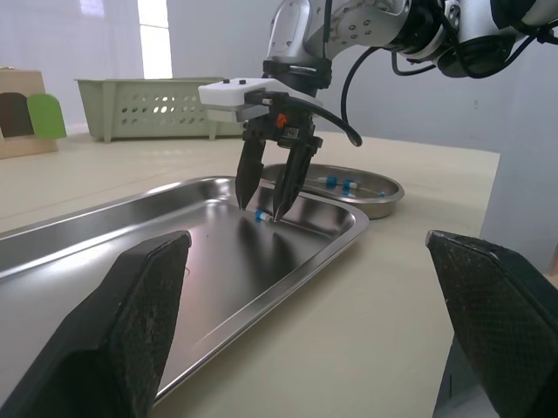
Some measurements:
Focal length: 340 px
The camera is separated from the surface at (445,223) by 0.35 m.
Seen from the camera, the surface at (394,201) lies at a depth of 0.35 m.
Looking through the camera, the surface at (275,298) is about 0.19 m away.
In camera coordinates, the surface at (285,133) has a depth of 0.31 m.
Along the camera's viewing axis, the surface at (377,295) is 0.23 m out.
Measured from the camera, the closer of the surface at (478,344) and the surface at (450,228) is the surface at (478,344).
